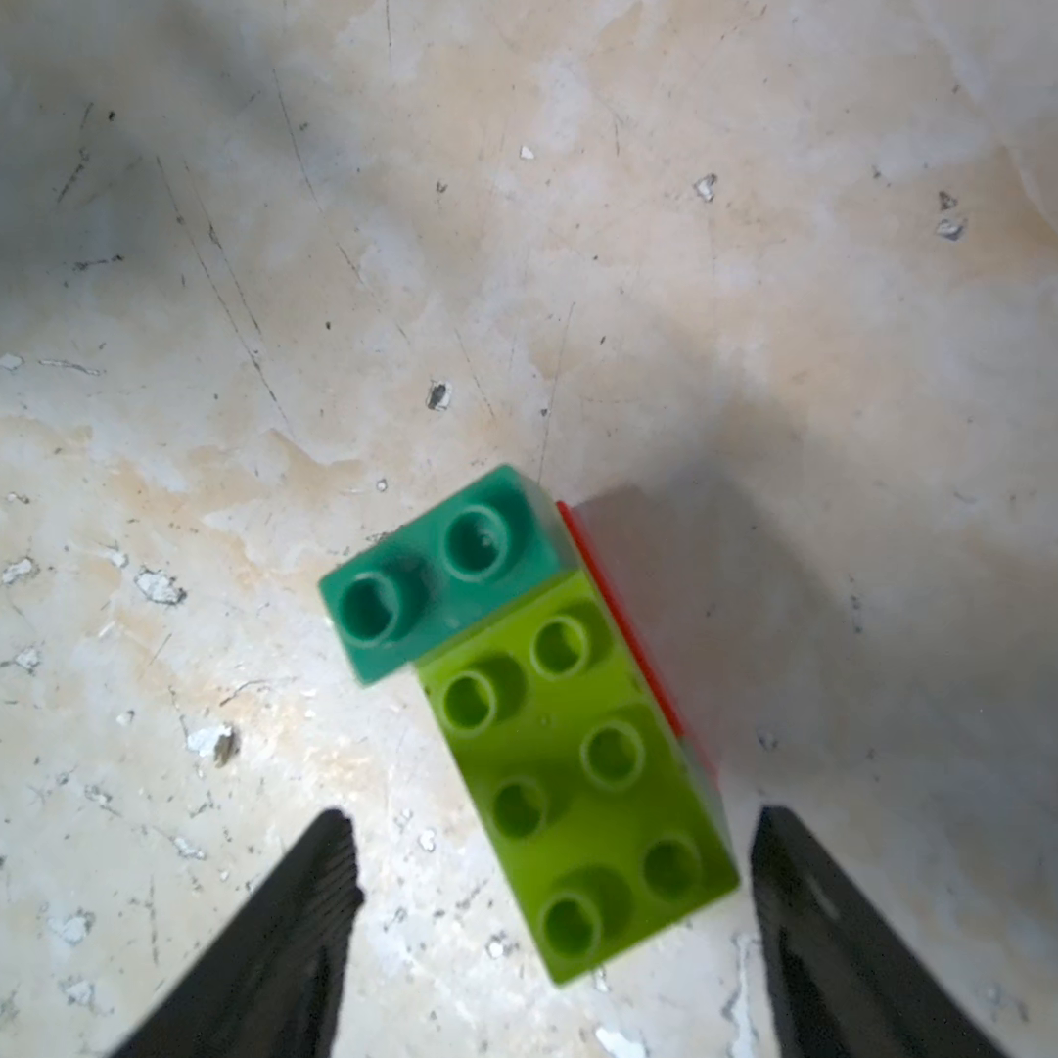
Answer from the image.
How wide is the green brick at pixel 606,830, for grasping purposes, in cm? Just the number.
Answer:
3
Guess how far the green brick at pixel 606,830 is from the lens. In cm, please. Just the number.
Answer:
9
